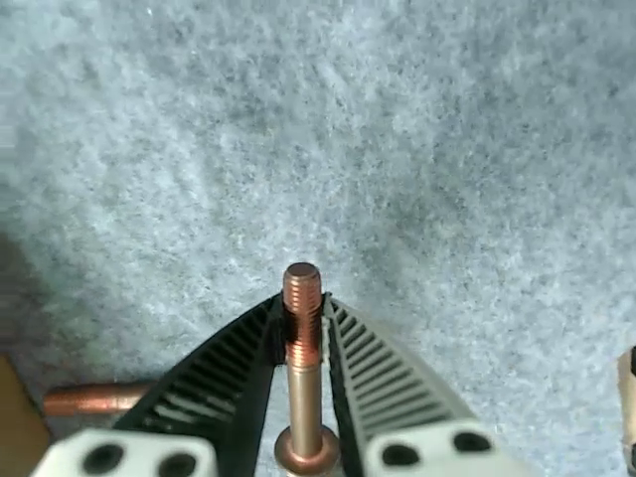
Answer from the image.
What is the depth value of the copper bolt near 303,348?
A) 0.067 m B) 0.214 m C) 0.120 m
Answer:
C
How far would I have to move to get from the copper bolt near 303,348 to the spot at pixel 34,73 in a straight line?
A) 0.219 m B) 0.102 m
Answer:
B
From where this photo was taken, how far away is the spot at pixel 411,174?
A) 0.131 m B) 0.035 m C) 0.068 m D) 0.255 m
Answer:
A
